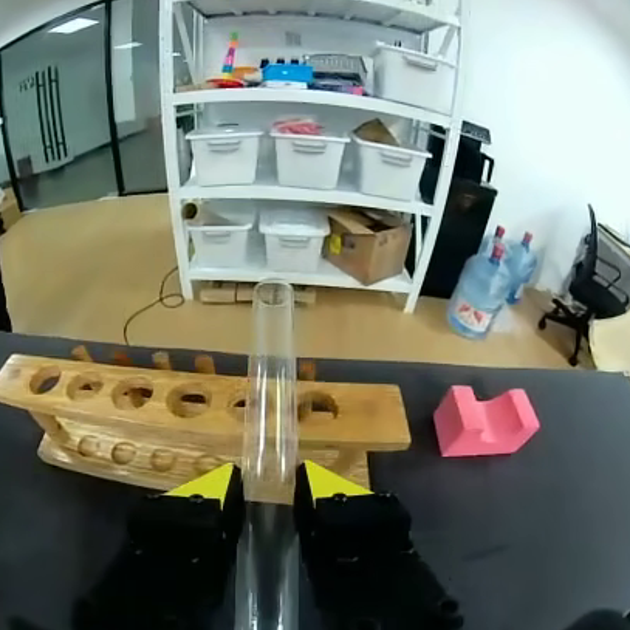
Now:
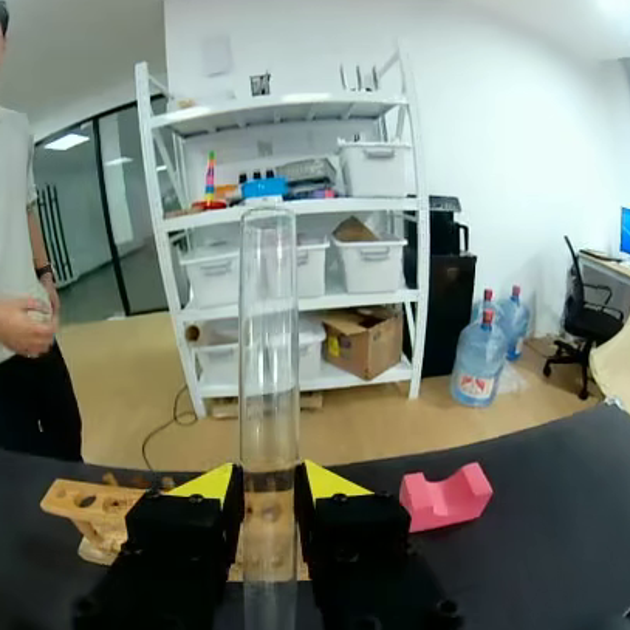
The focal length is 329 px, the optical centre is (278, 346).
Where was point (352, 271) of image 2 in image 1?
[368, 171]
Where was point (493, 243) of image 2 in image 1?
[516, 186]
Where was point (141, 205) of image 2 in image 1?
[149, 87]
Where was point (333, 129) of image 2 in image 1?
[372, 32]
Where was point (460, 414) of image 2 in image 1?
[453, 341]
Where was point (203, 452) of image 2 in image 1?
[187, 335]
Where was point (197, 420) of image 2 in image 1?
[183, 302]
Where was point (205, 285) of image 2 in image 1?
[209, 162]
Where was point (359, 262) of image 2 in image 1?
[378, 164]
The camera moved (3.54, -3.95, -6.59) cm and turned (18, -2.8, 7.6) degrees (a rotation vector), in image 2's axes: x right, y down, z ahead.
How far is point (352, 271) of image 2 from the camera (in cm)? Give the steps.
In image 1: (368, 171)
Lens distortion: too large to triangulate
Depth ~ 133.7 cm
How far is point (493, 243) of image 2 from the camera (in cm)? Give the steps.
In image 1: (516, 186)
Lens distortion: too large to triangulate
Depth ~ 171.3 cm
